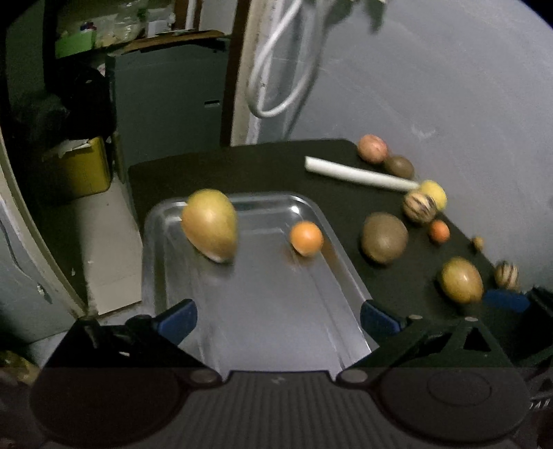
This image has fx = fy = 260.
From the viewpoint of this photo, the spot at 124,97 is 688 millimetres away.
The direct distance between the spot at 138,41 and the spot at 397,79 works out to 979 millimetres.
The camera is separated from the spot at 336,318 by 230 millimetres.
